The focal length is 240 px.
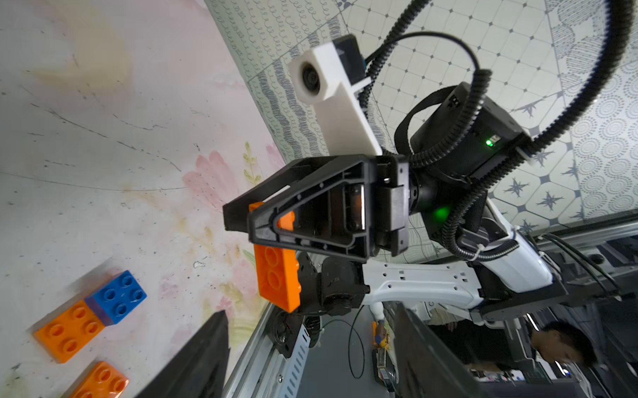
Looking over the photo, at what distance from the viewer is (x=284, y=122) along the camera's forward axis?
0.68m

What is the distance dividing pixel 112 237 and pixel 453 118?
1.121 feet

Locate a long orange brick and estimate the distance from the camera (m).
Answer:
(276,276), 0.161 m

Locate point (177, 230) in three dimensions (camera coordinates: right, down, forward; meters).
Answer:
(-0.189, 0.038, 0.314)

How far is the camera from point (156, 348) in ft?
0.84

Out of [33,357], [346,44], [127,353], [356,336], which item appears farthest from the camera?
[356,336]

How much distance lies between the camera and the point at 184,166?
352 mm

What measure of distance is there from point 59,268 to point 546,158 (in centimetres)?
85.9

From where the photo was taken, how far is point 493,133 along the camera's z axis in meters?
0.18

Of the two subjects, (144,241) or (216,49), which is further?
(216,49)

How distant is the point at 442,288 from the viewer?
1.354 ft

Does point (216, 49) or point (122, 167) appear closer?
point (122, 167)

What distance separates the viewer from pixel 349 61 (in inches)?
6.38

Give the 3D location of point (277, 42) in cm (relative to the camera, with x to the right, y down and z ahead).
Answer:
(-10.7, -37.5, 59.1)

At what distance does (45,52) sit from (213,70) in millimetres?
274

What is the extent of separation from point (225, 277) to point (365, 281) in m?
0.23

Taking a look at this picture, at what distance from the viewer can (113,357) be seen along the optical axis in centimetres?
22.4

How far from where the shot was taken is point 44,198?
209 millimetres
